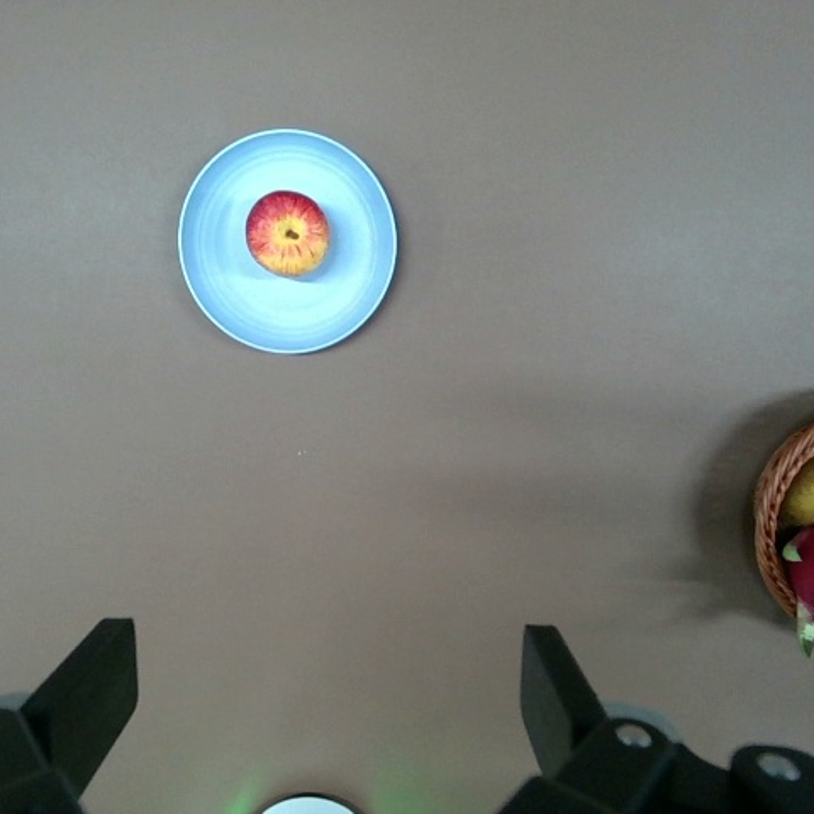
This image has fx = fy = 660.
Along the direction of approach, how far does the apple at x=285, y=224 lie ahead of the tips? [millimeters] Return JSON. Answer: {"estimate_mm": 404}
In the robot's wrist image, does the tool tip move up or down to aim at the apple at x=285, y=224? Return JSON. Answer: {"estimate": "up"}
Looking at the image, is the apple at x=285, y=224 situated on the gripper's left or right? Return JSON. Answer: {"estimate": "left"}
